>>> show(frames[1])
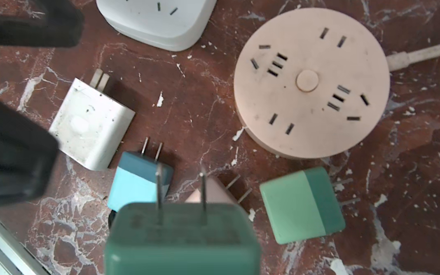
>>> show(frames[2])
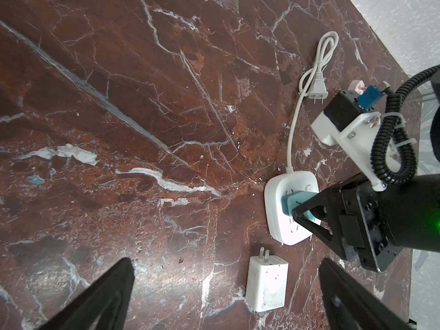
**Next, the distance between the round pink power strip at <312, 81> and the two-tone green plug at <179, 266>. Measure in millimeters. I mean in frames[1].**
167

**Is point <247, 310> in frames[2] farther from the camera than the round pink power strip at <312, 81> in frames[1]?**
Yes

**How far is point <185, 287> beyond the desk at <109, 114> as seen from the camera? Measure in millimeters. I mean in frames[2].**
33

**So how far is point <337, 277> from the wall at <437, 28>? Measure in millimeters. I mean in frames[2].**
751

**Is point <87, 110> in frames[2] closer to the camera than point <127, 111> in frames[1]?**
Yes

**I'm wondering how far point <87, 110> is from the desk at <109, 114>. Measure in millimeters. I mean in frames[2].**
19

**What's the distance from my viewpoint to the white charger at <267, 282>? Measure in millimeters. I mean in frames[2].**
250

